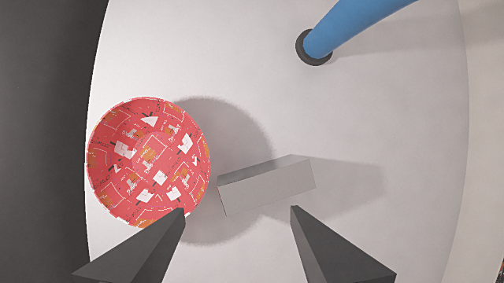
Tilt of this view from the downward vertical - 7°
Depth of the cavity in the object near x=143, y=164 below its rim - 4.1 in
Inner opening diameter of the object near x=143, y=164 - 9.3 in
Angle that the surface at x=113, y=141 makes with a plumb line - 33°
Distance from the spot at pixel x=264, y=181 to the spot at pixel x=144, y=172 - 10.7 in
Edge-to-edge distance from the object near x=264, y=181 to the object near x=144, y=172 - 0.6 in
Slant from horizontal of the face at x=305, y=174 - 0°
